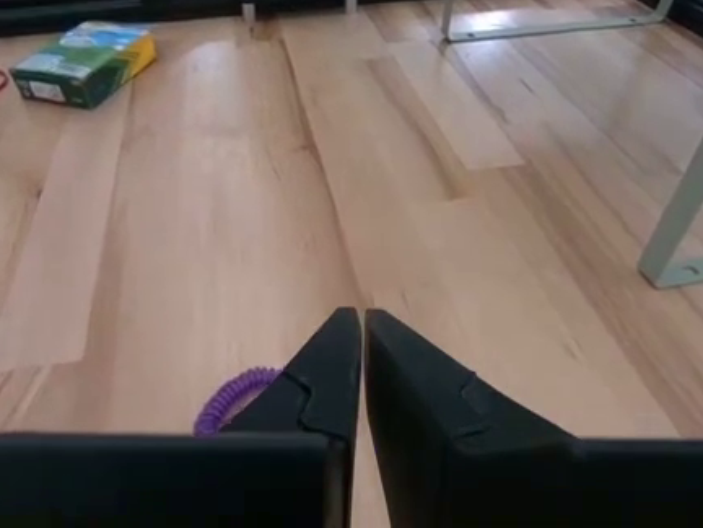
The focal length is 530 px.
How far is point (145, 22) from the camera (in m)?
0.54
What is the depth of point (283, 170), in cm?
35.3
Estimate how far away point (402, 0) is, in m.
0.57
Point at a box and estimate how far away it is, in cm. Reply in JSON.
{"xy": [78, 70], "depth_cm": 41.0}
